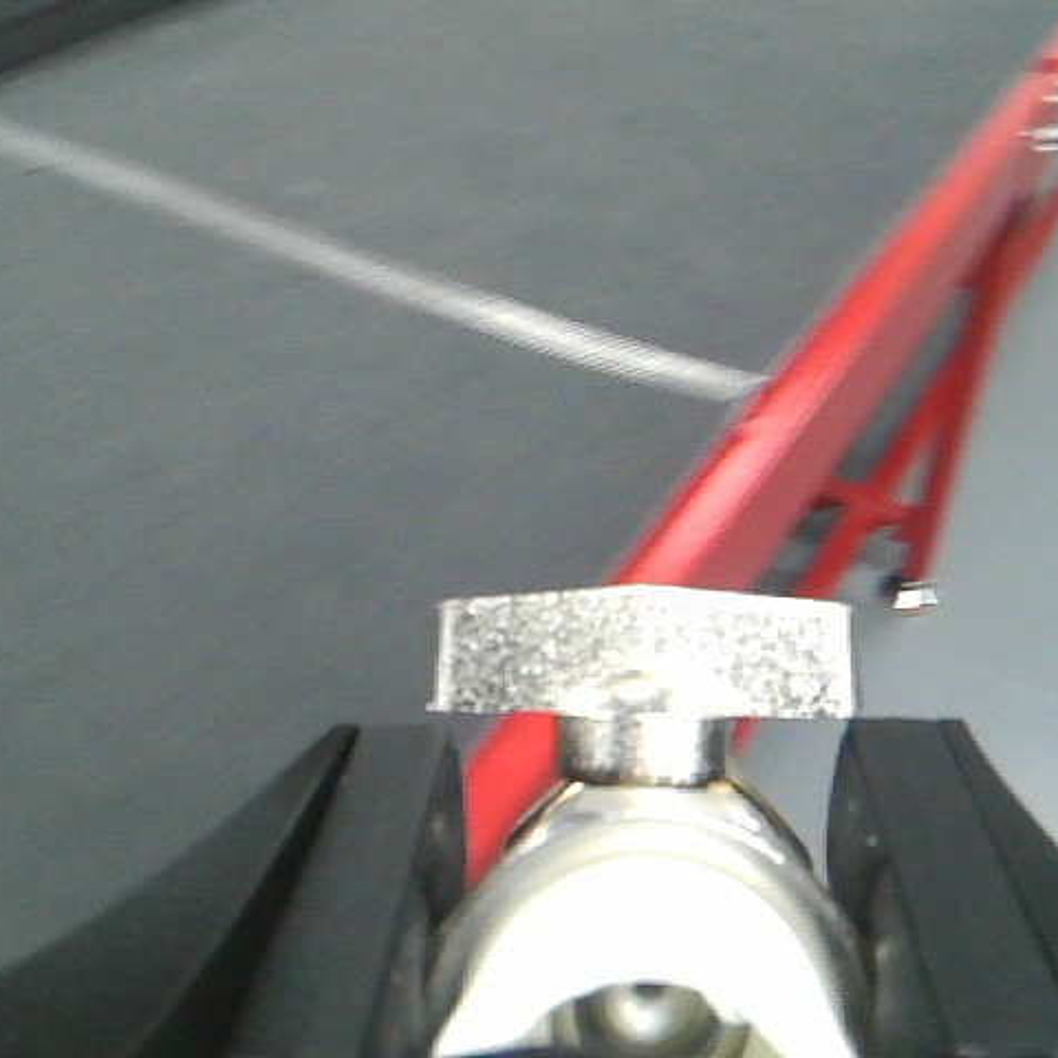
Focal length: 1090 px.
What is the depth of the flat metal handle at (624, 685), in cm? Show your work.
Actual size ≈ 4.6 cm
Endpoints: (435, 685), (854, 685)
Size in pixels = 854 − 435 = 419 px
Depth = focal length × actual size / size in pixels = 1090 × 4.6 / 419 = 12.0 cm
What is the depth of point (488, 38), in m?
1.077
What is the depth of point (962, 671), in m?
2.026
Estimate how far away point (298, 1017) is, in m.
0.076
